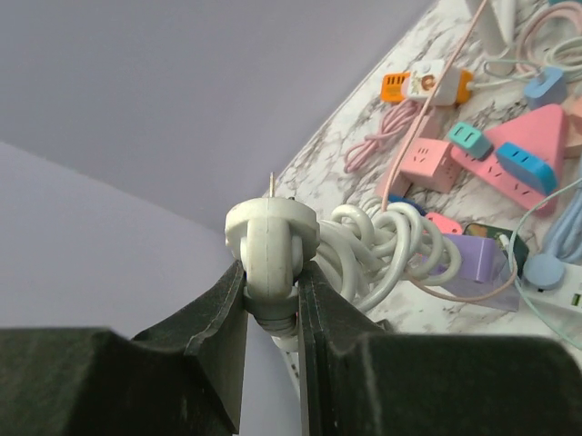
Query: distance from camera to point (449, 178)?
Result: approximately 20.8in
Query: What is the Euclidean distance between point (69, 173) and point (168, 96)?
Result: approximately 9.1in
Query: Range to point (280, 395)?
Result: approximately 23.9in
Query: Could you tell me how far apart point (64, 18) and point (496, 139) really are?
Result: approximately 25.3in
Query: So how far away from us is point (168, 96) in this picture?
Result: approximately 25.7in
Query: Depth of point (326, 309) from the viewer?
Result: approximately 3.5in
